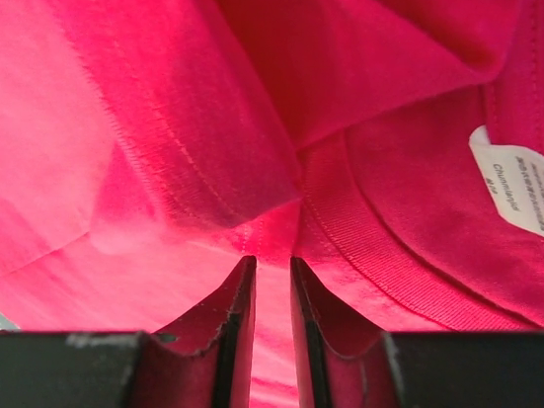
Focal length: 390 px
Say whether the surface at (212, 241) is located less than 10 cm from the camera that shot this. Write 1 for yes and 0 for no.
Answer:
0
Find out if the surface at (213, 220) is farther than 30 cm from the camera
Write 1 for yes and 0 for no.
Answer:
0
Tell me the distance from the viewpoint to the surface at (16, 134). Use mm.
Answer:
approximately 203 mm
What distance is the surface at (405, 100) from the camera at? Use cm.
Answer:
approximately 9.8 cm
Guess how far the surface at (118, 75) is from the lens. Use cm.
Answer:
approximately 10.4 cm
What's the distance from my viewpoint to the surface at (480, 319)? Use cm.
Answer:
approximately 12.9 cm
